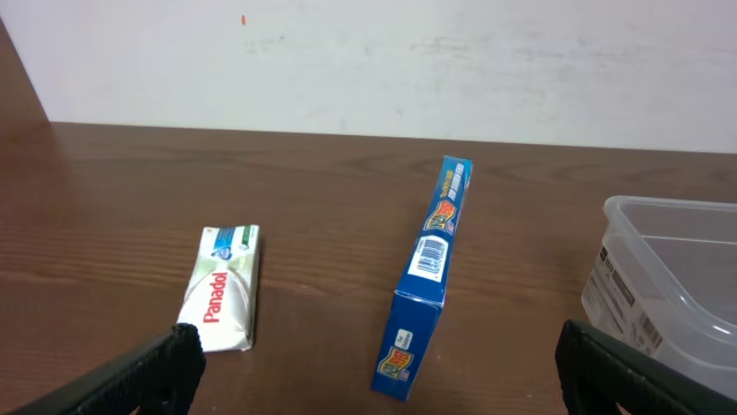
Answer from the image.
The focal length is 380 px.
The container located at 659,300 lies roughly 8.5 in from the fingertips.
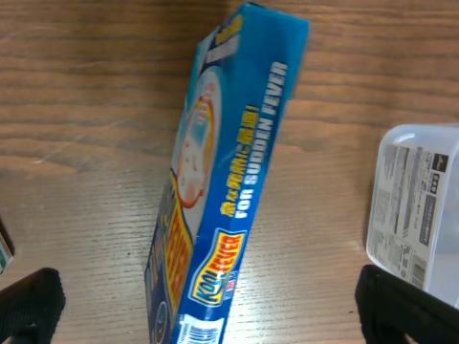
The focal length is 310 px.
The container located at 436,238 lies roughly 6.5 in from the fingertips.
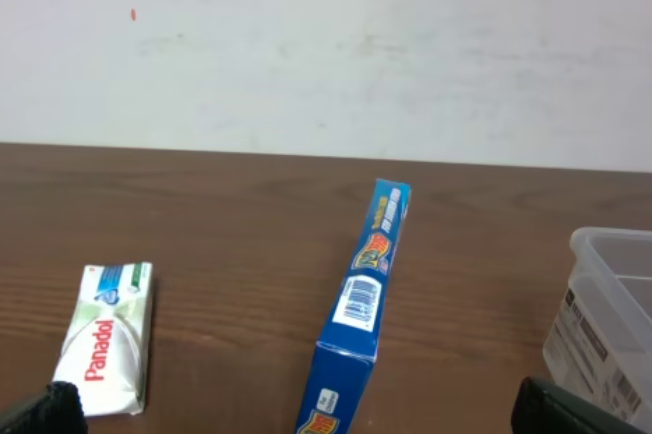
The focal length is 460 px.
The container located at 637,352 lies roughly 8.5 in from the fingertips.
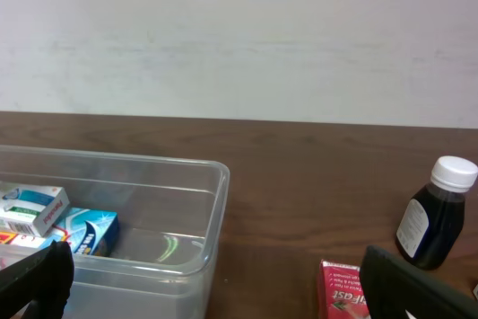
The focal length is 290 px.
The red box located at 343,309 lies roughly 7.0 in from the fingertips.
